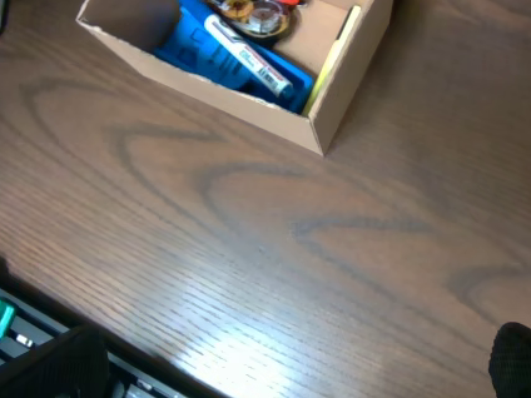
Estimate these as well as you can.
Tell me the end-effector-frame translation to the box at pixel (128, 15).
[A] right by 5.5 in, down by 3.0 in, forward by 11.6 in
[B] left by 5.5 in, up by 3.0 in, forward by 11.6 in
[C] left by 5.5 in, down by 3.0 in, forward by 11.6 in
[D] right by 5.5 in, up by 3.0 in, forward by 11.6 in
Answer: B
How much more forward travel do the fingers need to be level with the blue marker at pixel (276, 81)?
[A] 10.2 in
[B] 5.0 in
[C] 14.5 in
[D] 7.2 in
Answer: A
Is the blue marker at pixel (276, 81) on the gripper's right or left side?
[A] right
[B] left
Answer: B
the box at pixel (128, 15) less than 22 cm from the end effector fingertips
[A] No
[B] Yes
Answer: A
